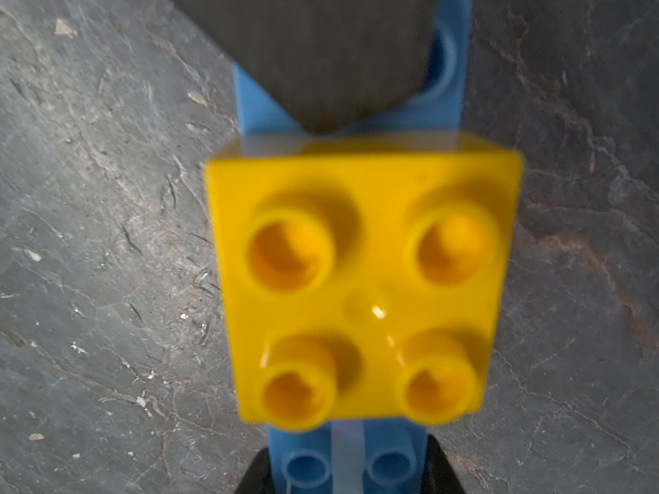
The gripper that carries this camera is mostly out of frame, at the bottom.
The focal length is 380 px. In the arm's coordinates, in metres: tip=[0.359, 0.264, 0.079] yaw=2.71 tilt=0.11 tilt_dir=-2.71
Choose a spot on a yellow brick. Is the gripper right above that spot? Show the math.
Yellow brick: pixel (362, 284)
Going straight down, the gripper lands at: (341, 477)
Error right in the picture: about 0.000 m
Error up in the picture: about 0.064 m
Picture right, in the arm's axes = (cos(yaw), sin(yaw)) = (cos(2.71), sin(2.71)) = (-0.908, 0.418)
Picture up, in the arm's axes = (-sin(yaw), cos(yaw)) = (-0.418, -0.908)
Move = error right * picture right + error up * picture up = 0.000 * (-0.908, 0.418) + 0.064 * (-0.418, -0.908) = (-0.027, -0.058) m
Goal = tip + move = (0.359, 0.264) + (-0.027, -0.058) = (0.332, 0.206) m
Distance to move = sqrt((-0.027)^2 + (-0.058)^2) = 0.064 m
Lined up (within 0.02 m)? 0.064 >= 0.02, so no
